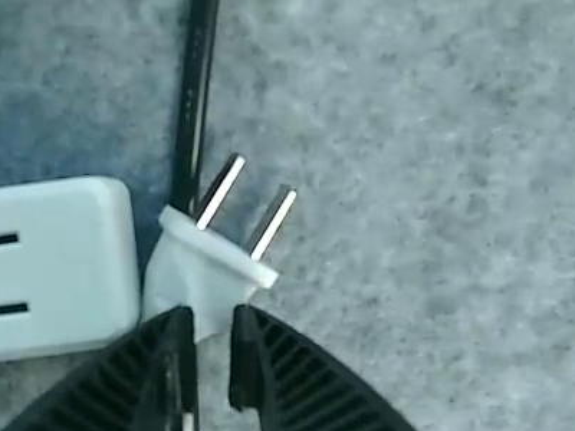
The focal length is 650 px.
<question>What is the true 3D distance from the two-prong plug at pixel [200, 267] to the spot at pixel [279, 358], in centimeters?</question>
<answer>3.2 cm</answer>
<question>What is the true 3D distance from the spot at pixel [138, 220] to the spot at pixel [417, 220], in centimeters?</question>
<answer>6.6 cm</answer>
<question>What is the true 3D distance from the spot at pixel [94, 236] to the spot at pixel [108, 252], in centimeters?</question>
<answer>0.5 cm</answer>
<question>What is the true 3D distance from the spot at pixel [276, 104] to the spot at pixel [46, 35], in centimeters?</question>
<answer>5.5 cm</answer>
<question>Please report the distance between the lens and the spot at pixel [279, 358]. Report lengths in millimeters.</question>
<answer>114 mm</answer>
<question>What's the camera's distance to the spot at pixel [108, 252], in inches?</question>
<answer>5.3 in</answer>
